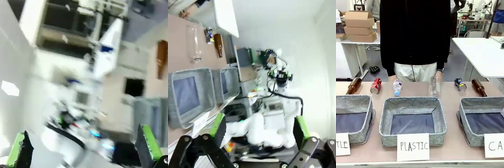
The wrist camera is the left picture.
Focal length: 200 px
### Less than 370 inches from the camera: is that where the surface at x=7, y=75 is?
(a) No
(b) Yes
b

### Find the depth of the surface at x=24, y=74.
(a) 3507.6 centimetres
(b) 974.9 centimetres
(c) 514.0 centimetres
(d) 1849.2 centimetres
c

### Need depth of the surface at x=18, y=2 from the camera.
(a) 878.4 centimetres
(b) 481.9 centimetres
b

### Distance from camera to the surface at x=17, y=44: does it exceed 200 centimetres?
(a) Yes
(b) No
a

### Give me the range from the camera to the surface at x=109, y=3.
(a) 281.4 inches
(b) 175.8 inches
b

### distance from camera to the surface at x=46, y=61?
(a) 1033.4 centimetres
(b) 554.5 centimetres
b

